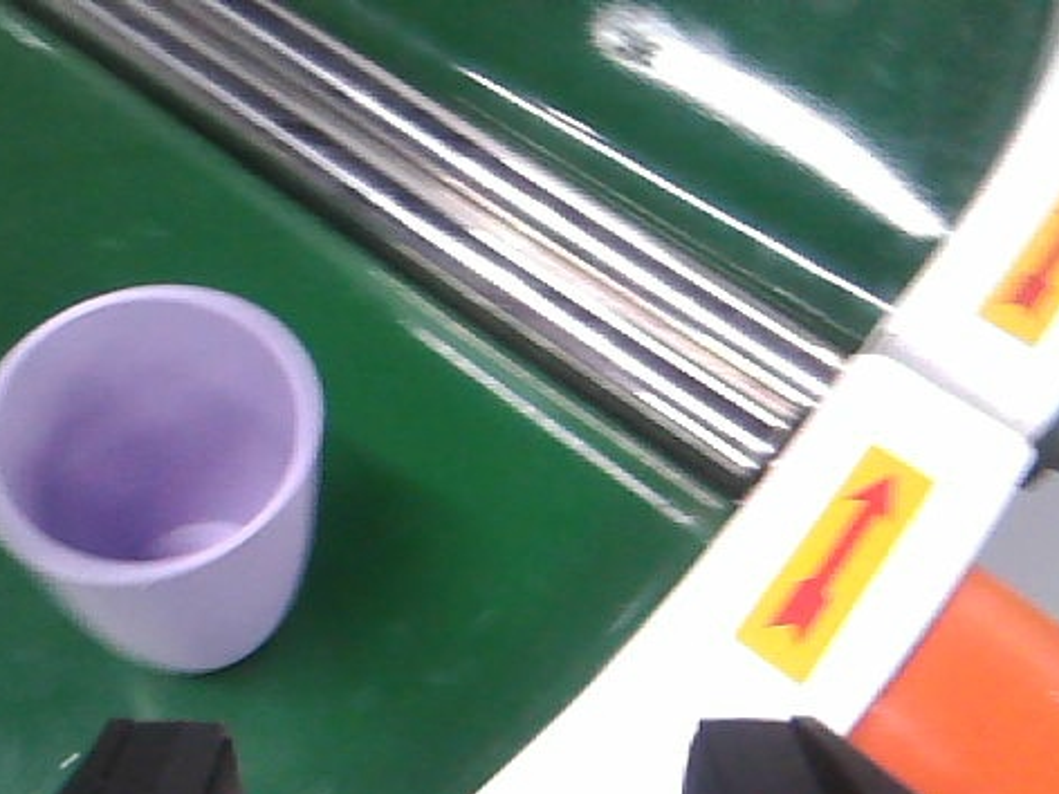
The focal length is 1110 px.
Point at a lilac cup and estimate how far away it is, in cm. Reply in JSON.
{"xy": [146, 436], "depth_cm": 31.9}
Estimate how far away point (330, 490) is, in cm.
37.2
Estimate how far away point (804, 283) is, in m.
0.426
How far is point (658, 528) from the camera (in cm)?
37.4
